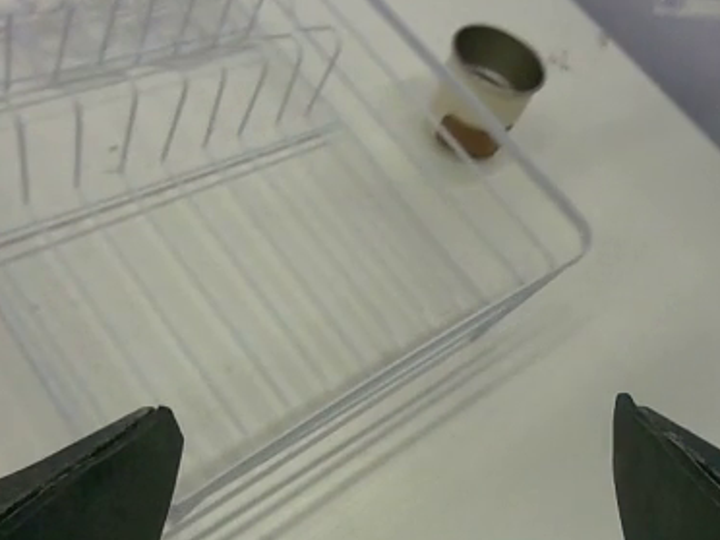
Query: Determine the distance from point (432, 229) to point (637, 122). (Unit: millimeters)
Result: approximately 289 mm
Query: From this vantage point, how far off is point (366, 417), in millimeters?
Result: approximately 466 mm
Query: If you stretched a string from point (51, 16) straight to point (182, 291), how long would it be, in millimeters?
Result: approximately 253 mm
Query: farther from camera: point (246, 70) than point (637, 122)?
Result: nope
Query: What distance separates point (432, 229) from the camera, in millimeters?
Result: approximately 569 mm
